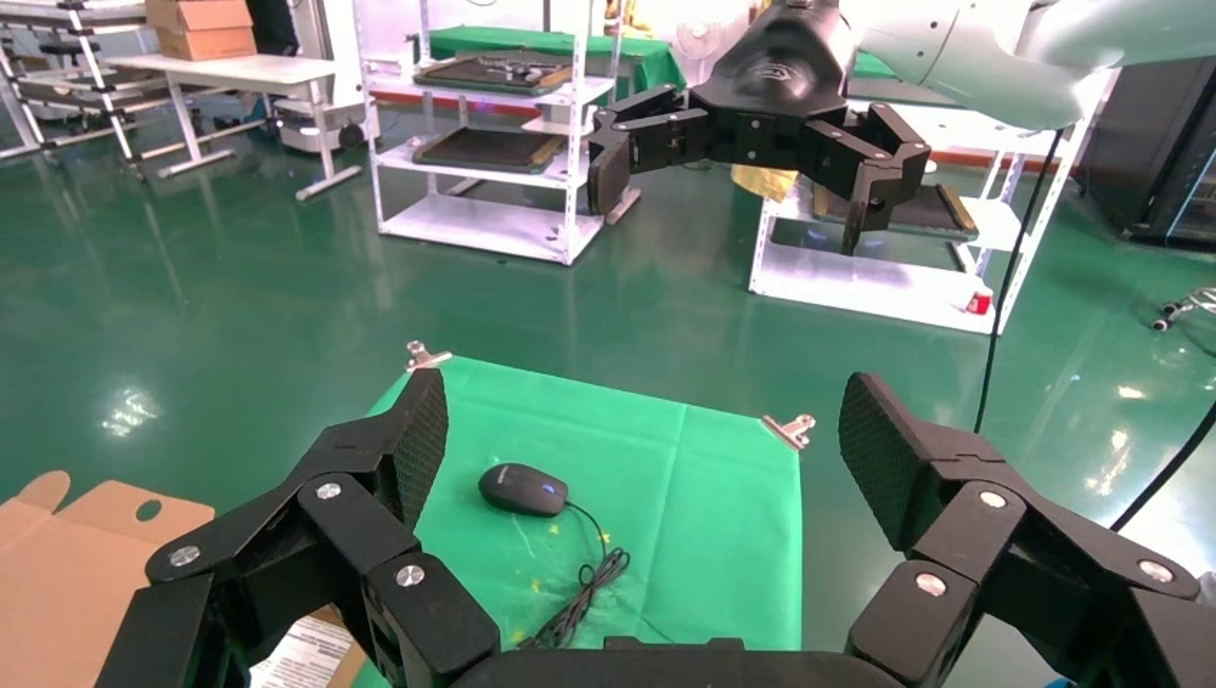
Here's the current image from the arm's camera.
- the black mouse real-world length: 0.3 feet
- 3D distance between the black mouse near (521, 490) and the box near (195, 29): 10.7 feet
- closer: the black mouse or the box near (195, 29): the black mouse
